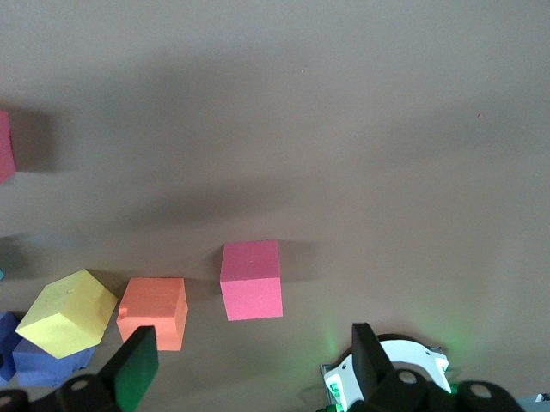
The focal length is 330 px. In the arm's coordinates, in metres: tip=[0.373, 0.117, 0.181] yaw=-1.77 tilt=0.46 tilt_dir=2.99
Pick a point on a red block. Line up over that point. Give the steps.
Red block: pixel (252, 280)
Spot straight below the gripper: (258, 163)
Offset right in the image ~ -0.010 m
Offset up in the image ~ -0.098 m
Image right, in the arm's axes = (cos(yaw), sin(yaw)) = (cos(-1.77), sin(-1.77)) = (-0.198, -0.980)
Image up, in the arm's axes = (-sin(yaw), cos(yaw)) = (0.980, -0.198)
Move = offset right * image right + offset up * image up = -0.010 * (-0.198, -0.980) + (-0.098) * (0.980, -0.198) = (-0.094, 0.029) m
Goal = tip + move = (0.373, 0.117) + (-0.094, 0.029) = (0.279, 0.146) m
Length of the move = sqrt((-0.094)**2 + 0.029**2) = 0.098 m
Already lined up (within 0.02 m)? 0.098 >= 0.02, so no
